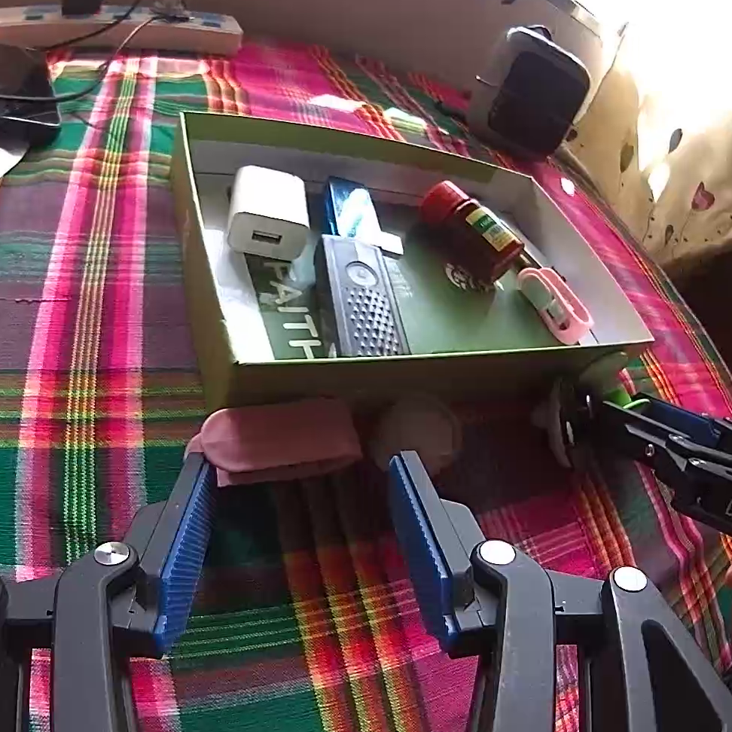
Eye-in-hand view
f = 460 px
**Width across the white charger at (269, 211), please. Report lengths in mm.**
32 mm

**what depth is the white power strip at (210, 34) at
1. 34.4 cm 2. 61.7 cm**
1

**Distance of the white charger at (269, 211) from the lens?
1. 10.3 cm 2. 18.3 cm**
2

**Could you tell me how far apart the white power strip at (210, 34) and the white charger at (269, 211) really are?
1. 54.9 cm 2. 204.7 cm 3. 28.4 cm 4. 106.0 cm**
3

